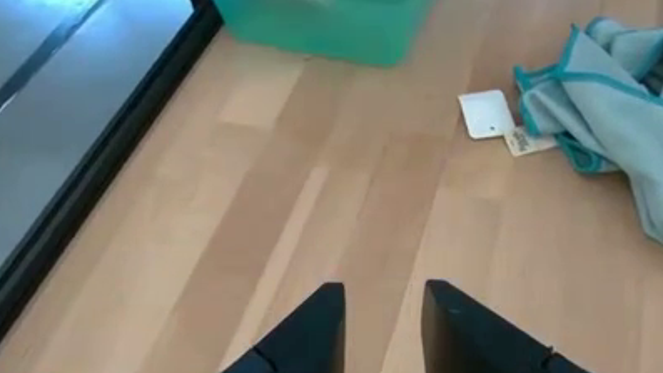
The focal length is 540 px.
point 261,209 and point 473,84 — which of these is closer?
point 261,209

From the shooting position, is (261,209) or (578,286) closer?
(578,286)

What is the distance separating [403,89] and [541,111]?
0.113 m

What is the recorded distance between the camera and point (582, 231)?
0.360 m

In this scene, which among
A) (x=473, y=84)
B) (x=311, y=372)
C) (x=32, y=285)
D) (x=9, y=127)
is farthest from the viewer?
(x=9, y=127)

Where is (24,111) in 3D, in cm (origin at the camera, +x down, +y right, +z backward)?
(-25.0, -102.5, -180.9)

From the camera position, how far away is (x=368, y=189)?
398 mm

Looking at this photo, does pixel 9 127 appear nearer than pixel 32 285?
No

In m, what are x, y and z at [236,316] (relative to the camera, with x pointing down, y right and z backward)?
(0.084, -0.061, -0.345)

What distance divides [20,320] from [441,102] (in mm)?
349

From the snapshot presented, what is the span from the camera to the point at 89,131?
5.657 ft

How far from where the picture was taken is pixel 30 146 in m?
1.705

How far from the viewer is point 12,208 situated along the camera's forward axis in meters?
1.562

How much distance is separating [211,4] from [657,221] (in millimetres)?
420

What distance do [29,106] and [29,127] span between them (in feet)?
0.343

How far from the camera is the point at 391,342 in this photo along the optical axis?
325 mm

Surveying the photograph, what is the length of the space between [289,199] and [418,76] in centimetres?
16.2

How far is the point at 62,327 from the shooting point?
351 millimetres

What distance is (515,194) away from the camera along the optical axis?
38.3 centimetres

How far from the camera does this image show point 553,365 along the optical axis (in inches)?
2.68

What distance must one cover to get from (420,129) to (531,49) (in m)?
0.136

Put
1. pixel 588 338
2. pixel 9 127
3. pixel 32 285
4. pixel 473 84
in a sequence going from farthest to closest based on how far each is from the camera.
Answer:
1. pixel 9 127
2. pixel 473 84
3. pixel 32 285
4. pixel 588 338

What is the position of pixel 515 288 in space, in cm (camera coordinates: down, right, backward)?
(6.5, 11.7, -34.0)
